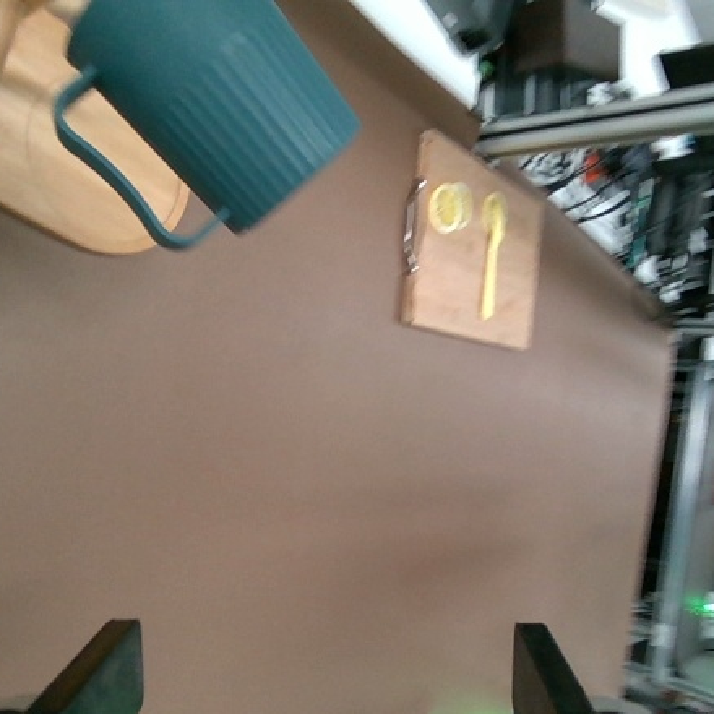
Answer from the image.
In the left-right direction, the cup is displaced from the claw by 2.0 inches left.
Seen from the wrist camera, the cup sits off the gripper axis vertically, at 7.0 inches up.
